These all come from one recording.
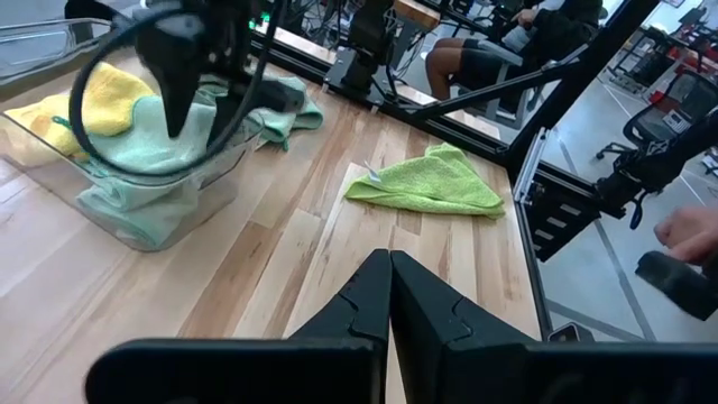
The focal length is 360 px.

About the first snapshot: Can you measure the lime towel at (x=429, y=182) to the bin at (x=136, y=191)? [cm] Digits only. 41.0
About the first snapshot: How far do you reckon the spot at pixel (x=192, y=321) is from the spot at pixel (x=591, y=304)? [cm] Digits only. 232.6
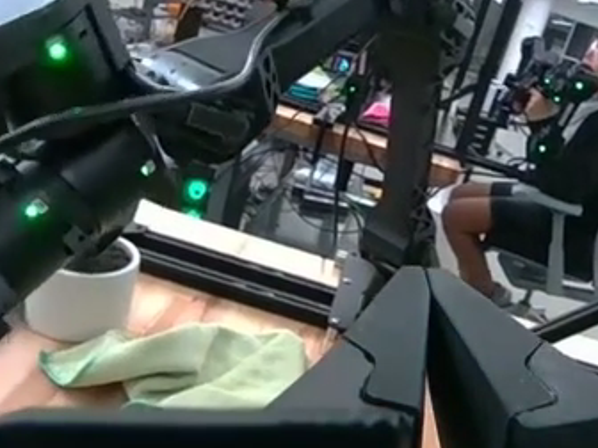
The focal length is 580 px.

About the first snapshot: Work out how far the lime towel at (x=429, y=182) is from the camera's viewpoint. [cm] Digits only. 59.4
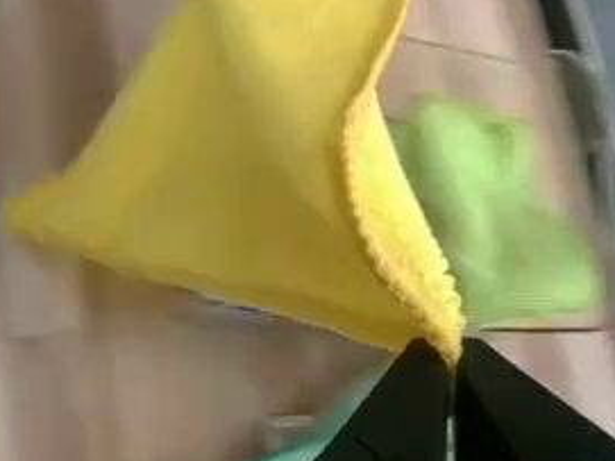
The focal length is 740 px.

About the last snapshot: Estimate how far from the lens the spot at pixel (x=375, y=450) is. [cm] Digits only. 7.0
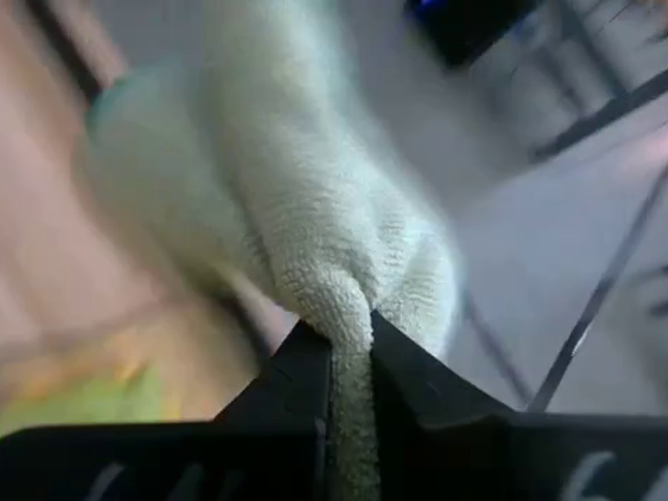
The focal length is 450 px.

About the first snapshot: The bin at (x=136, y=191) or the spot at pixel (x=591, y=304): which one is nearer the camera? bin at (x=136, y=191)
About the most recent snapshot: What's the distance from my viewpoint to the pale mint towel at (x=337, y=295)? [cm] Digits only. 9.1
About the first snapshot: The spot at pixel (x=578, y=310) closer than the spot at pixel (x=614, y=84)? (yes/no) Yes.
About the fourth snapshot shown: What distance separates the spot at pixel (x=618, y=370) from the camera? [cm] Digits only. 233.8
